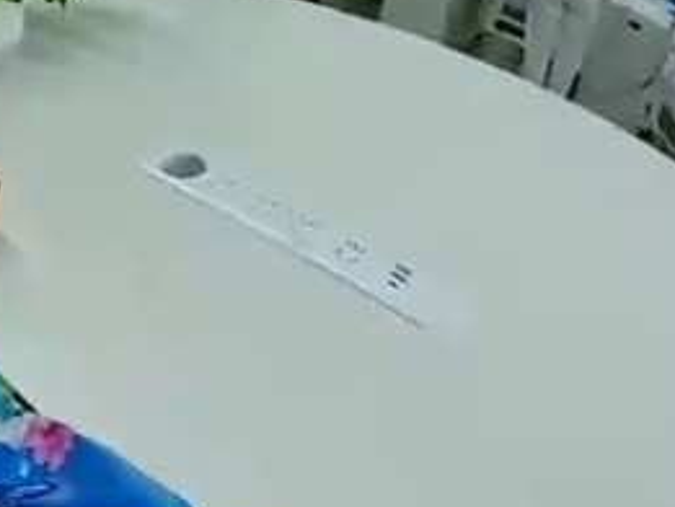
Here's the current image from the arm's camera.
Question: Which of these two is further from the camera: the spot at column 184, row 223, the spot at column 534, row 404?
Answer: the spot at column 184, row 223

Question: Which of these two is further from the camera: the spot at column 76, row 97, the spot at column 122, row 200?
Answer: the spot at column 76, row 97

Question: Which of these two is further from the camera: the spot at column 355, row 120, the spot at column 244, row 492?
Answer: the spot at column 355, row 120

